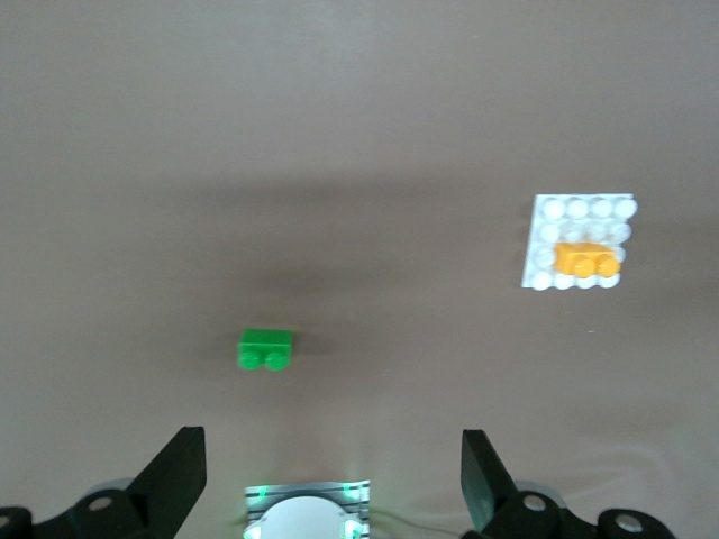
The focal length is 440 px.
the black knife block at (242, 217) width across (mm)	no black knife block in view
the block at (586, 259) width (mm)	48
